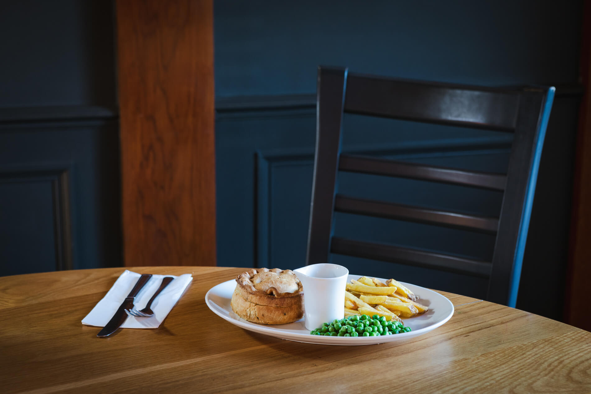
What's the range from the camera to the pile of peas at pixel (360, 326)? Answer in a sentence. Answer: The pile of peas at pixel (360, 326) is at a depth of 1075 millimeters.
Compute the depth of the white gravy jug at pixel (323, 293) in camera coordinates. Answer in a sentence. Answer: From the viewpoint of this photo, the white gravy jug at pixel (323, 293) is 1087 millimeters away.
The white oval plate at pixel (304, 335) is how far from the camera? Answer in a sentence. Answer: Relative to the camera, the white oval plate at pixel (304, 335) sits at a depth of 1068 millimeters.
